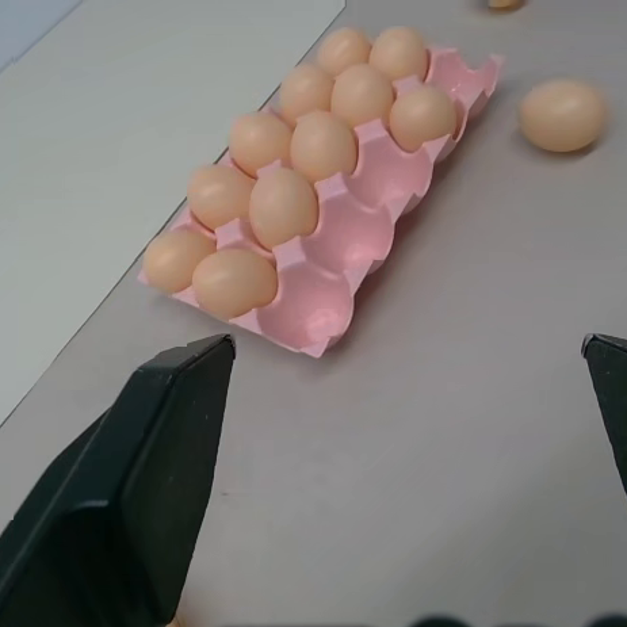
- I want to know how far the egg @ (564, 111) is from the camera. Reply in plain English.
- Looks like 27.8 cm.
- Is the egg @ (564, 111) more than 10 cm in width?
- No
